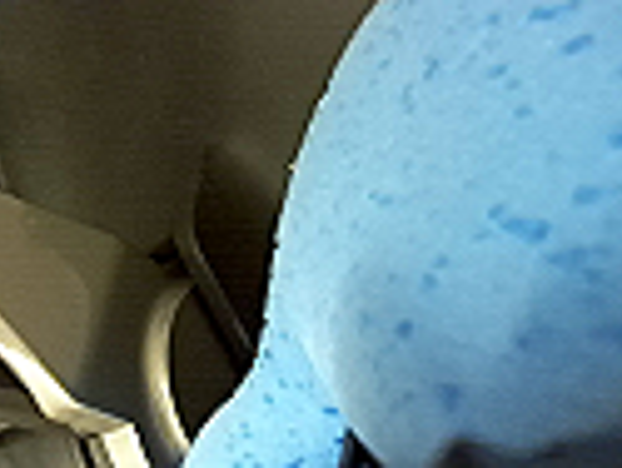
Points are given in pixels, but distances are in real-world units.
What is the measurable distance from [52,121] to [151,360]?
234mm

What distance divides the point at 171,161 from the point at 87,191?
0.09 m

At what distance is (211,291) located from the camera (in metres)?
0.20

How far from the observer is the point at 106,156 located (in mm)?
303

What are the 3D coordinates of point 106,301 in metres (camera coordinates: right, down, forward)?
(-0.080, 0.026, 0.173)

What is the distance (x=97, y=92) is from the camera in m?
0.30

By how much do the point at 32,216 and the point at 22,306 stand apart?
0.04 metres

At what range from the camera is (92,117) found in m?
0.30

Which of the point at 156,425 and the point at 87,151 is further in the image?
the point at 87,151

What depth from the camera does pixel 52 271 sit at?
6.49 inches

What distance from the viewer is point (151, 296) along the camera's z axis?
0.614ft

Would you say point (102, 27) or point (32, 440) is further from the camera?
point (102, 27)

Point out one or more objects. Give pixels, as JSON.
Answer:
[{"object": "blue sponge", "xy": [519, 226]}]

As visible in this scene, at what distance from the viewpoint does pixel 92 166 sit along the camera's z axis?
31.0cm

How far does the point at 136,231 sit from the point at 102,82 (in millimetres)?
104

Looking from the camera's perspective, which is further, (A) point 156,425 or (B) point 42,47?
(B) point 42,47

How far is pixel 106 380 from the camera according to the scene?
0.16m

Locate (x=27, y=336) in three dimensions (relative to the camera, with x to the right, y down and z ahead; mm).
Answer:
(-96, 35, 150)
